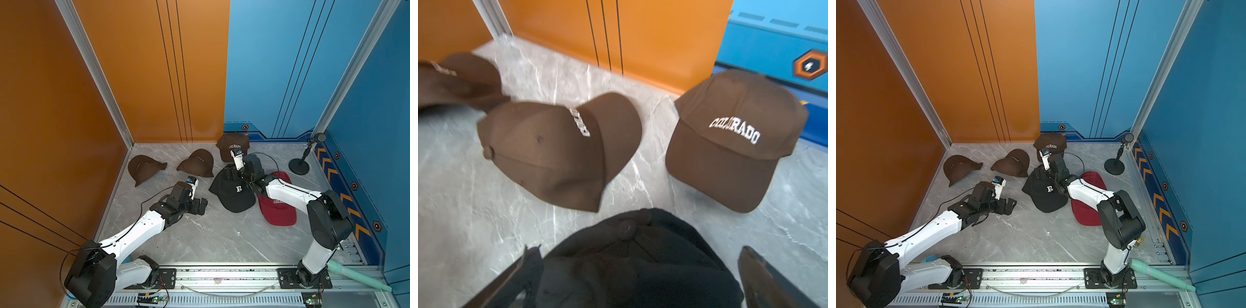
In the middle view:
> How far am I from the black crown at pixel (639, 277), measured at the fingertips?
0.011 meters
